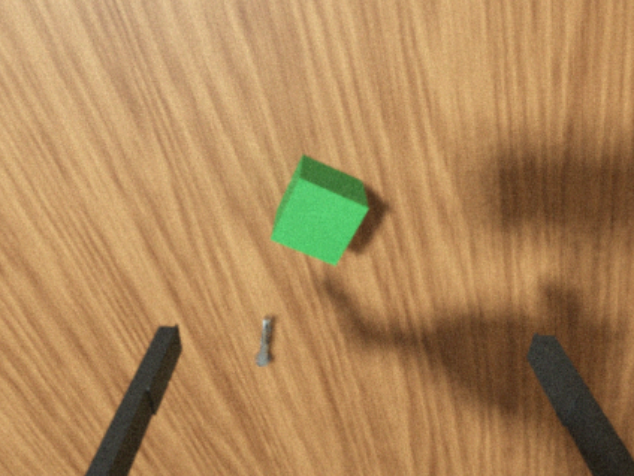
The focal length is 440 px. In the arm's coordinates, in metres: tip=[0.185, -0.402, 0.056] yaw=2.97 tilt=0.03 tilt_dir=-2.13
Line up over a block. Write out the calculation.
Block: pixel (319, 210)
Spot straight below the gripper: (344, 235)
Gap right in the picture: about -0.012 m
Gap up in the picture: about 0.011 m
Picture right, in the arm's axes = (cos(yaw), sin(yaw)) = (cos(2.97), sin(2.97)) = (-0.985, 0.171)
Picture up, in the arm's axes = (-sin(yaw), cos(yaw)) = (-0.171, -0.985)
Move = gap right * picture right + gap up * picture up = -0.012 * (-0.985, 0.171) + 0.011 * (-0.171, -0.985) = (0.010, -0.013) m
Goal = tip + move = (0.185, -0.402) + (0.010, -0.013) = (0.195, -0.415) m
Length of the move = sqrt(0.010^2 + (-0.013)^2) = 0.016 m
Lined up before moving (within 0.02 m)? 0.016 < 0.02, so yes
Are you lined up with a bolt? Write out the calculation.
Bolt: pixel (265, 343)
Spot straight below the gripper: (344, 235)
Gap right in the picture: about -0.041 m
Gap up in the picture: about -0.085 m
Picture right, in the arm's axes = (cos(yaw), sin(yaw)) = (cos(2.97), sin(2.97)) = (-0.985, 0.171)
Picture up, in the arm's axes = (-sin(yaw), cos(yaw)) = (-0.171, -0.985)
Move = gap right * picture right + gap up * picture up = -0.041 * (-0.985, 0.171) + (-0.085) * (-0.171, -0.985) = (0.055, 0.077) m
Goal = tip + move = (0.185, -0.402) + (0.055, 0.077) = (0.240, -0.325) m
Length of the move = sqrt(0.055^2 + 0.077^2) = 0.095 m
Lined up (within 0.02 m)? 0.095 >= 0.02, so no
